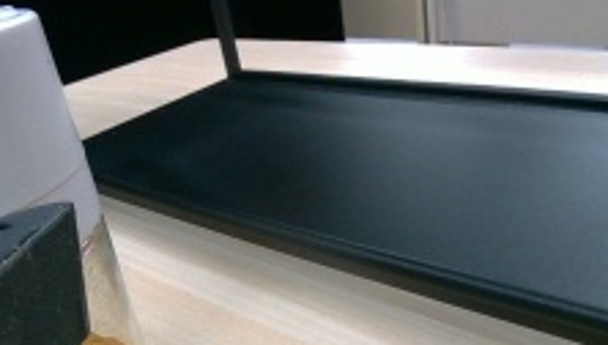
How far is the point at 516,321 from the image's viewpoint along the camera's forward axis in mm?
210

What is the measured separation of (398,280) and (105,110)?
1.222ft

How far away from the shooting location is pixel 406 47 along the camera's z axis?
61.6 centimetres

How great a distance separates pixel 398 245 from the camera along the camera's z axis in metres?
0.252

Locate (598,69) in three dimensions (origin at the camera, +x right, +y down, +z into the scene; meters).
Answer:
(0.230, -0.080, 0.460)

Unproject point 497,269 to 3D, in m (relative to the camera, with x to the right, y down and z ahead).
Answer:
(0.073, 0.037, 0.225)

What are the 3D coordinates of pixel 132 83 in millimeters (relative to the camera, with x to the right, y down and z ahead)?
(-172, -90, 604)

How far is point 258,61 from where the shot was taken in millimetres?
658

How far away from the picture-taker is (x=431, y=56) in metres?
0.571

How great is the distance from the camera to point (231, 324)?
235mm

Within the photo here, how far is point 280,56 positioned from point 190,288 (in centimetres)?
43.7

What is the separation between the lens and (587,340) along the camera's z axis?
7.61 inches

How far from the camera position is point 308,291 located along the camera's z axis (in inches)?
9.74

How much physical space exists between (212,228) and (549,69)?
0.320m

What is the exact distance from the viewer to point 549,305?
200mm
